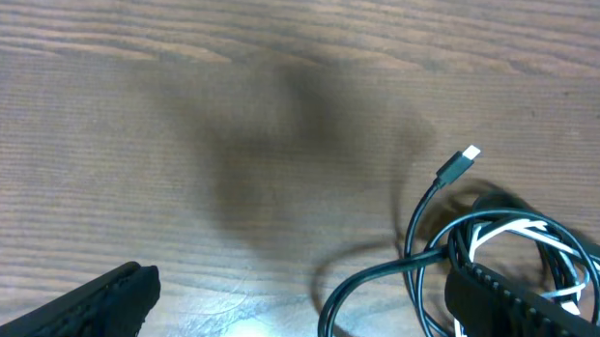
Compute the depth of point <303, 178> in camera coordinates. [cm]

24.2

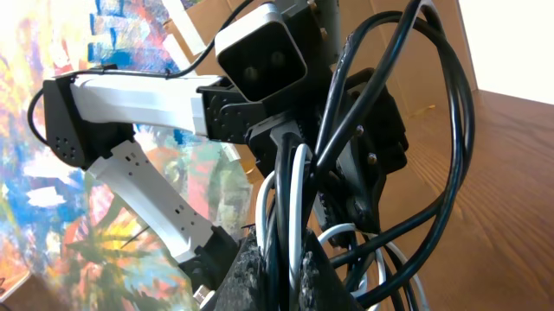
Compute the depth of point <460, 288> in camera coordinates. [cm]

37.5

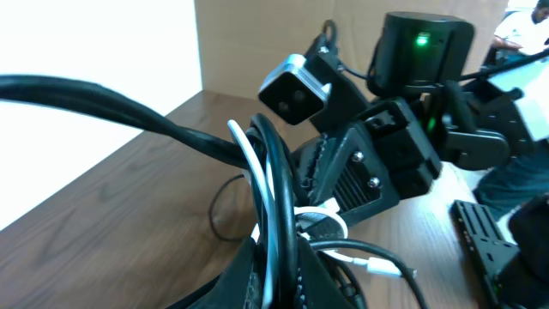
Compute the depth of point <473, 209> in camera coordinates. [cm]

54.5

